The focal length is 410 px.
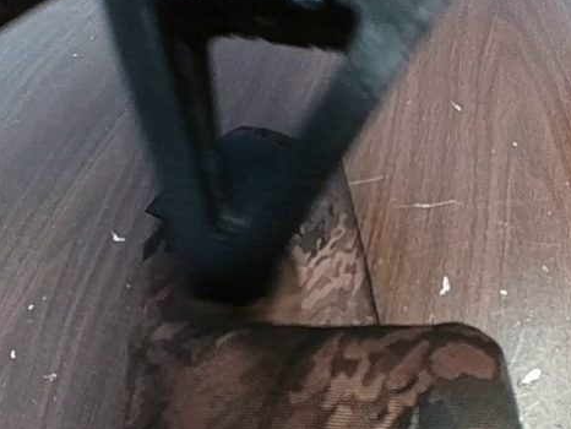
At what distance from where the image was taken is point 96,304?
0.144 meters

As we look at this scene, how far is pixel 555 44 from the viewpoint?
195mm

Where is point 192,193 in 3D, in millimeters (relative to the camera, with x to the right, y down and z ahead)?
(-16, -4, 71)

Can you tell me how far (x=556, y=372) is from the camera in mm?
102

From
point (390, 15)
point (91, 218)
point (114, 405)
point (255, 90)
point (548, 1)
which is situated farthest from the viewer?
point (548, 1)

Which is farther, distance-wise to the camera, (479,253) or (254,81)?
(254,81)

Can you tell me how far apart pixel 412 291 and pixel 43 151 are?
0.680 ft

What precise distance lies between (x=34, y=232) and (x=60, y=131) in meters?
0.072

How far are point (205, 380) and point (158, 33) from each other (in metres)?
0.064

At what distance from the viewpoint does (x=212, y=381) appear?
0.071 m

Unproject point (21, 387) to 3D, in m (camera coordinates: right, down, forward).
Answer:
(-0.103, 0.065, 0.128)

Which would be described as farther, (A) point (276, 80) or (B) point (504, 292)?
(A) point (276, 80)

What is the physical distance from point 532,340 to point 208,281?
10.1cm

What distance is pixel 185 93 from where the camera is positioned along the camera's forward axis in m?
0.072

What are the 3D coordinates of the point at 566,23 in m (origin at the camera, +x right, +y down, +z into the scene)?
(0.182, -0.129, 0.208)

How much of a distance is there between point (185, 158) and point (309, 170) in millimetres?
23

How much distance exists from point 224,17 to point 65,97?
213 mm

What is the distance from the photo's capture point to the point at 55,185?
0.618 ft

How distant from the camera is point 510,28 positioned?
20.8cm

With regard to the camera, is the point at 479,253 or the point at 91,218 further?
the point at 91,218

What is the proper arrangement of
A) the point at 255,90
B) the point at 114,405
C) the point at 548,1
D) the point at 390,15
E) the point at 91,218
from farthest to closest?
the point at 548,1 > the point at 255,90 > the point at 91,218 > the point at 114,405 > the point at 390,15

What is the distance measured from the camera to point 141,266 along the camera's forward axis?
0.493 ft

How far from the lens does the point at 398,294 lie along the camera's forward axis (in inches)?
5.02
